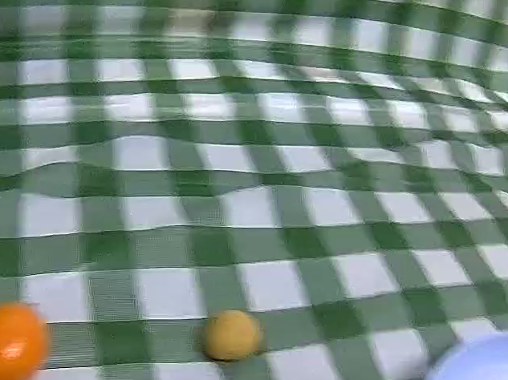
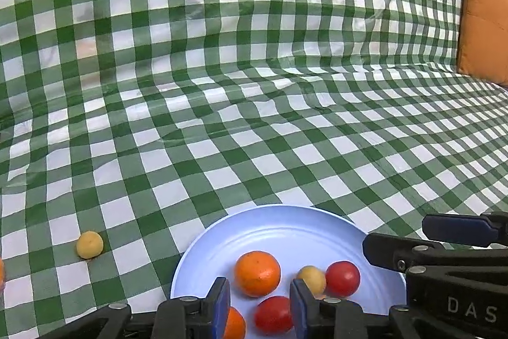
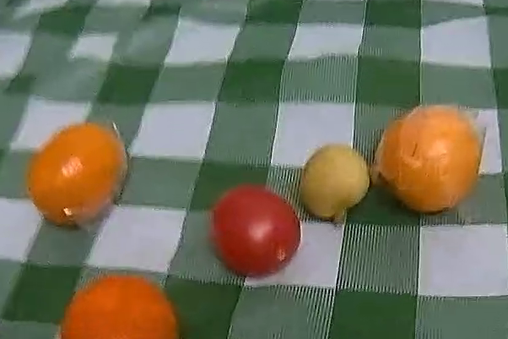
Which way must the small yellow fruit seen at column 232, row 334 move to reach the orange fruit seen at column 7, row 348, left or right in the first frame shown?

left

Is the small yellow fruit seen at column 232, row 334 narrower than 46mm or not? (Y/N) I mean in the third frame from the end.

Y

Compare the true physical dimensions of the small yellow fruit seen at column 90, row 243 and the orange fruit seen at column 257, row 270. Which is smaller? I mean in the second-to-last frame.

small yellow fruit

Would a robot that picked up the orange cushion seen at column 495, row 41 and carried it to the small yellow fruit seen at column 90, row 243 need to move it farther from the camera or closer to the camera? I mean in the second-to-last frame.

closer

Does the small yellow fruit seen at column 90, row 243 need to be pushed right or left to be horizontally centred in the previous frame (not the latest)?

right

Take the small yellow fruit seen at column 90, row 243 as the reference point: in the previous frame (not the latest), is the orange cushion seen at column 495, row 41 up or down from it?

up

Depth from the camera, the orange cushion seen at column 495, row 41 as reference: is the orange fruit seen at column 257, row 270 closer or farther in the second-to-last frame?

closer

